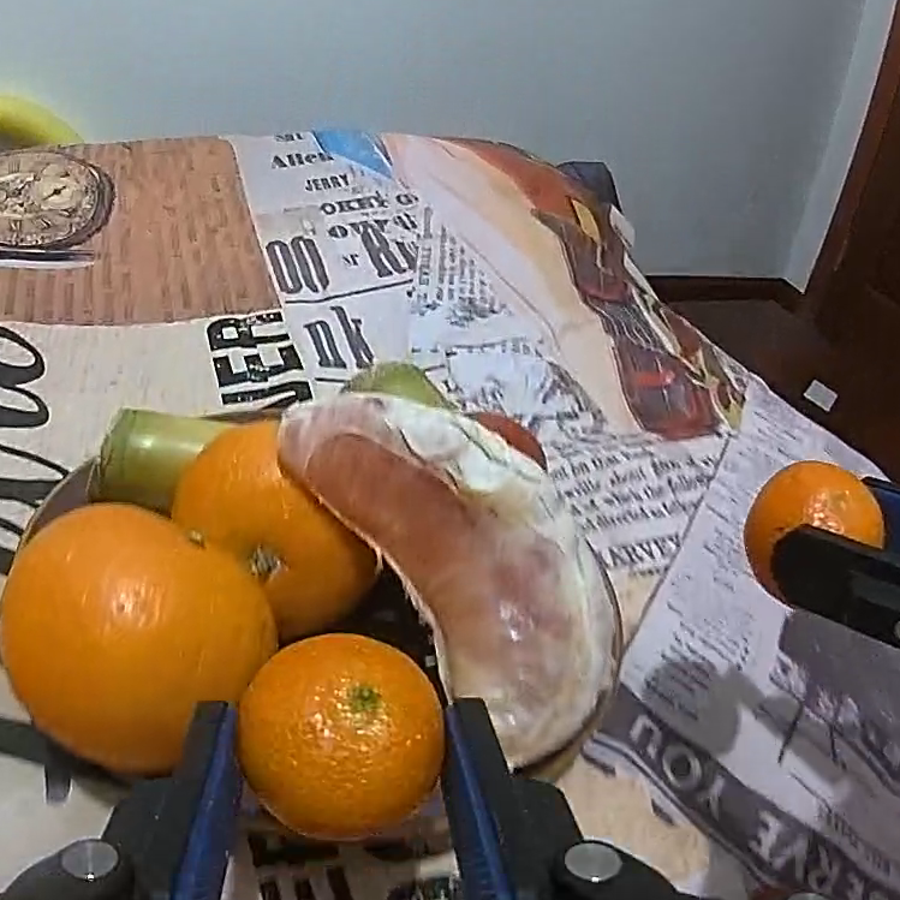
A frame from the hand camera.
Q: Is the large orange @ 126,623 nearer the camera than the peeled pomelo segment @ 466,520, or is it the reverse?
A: large orange
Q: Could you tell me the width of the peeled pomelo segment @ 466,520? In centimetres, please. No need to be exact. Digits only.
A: 4
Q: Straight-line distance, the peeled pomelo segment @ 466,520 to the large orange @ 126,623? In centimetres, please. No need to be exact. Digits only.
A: 8
